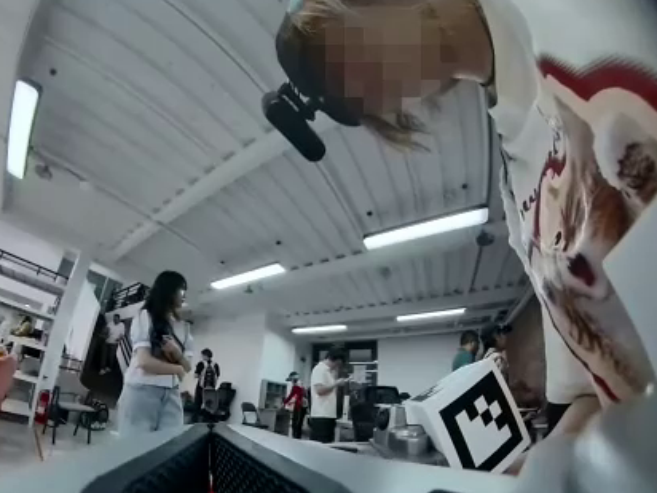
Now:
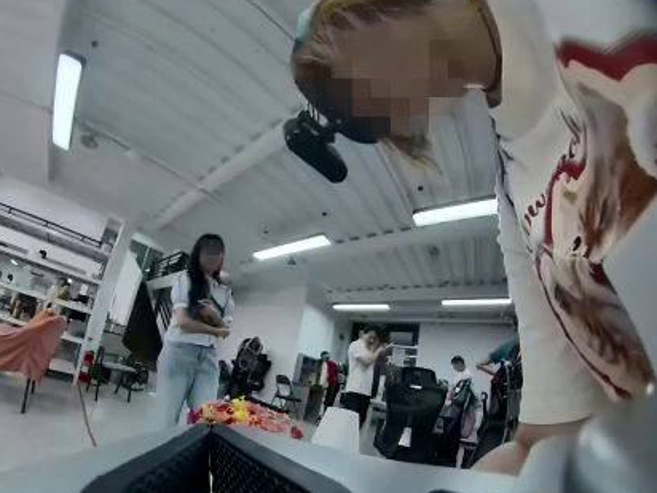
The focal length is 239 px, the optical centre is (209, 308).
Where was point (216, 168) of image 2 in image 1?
[171, 200]
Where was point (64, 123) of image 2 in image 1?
[19, 152]
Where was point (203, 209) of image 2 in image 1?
[159, 241]
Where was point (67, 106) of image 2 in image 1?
[23, 134]
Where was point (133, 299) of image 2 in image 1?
[90, 332]
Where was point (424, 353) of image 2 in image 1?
[384, 367]
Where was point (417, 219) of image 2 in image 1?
[367, 243]
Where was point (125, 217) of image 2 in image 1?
[80, 249]
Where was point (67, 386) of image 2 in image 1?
[23, 429]
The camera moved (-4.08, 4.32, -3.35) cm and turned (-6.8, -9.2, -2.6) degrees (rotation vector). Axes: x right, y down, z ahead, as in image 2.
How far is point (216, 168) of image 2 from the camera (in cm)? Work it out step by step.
Same point in image 1: (171, 200)
Lens distortion: too large to triangulate
Depth by eye ≈ 253.9 cm
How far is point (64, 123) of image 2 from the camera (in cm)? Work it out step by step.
Same point in image 1: (19, 152)
Lens distortion: too large to triangulate
Depth by eye ≈ 168.0 cm
